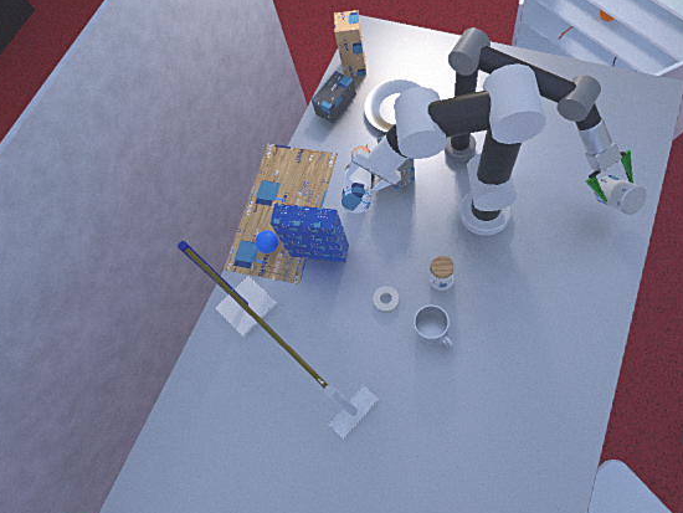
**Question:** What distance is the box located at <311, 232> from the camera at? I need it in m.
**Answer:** 1.35

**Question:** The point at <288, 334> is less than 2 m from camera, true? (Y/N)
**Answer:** Y

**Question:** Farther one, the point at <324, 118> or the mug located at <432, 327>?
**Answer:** point at <324, 118>

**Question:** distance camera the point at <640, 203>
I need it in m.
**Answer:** 1.30

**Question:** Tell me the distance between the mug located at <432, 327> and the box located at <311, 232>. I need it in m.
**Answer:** 0.40

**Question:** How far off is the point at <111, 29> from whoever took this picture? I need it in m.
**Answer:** 1.36

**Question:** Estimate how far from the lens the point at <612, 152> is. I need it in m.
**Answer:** 1.26

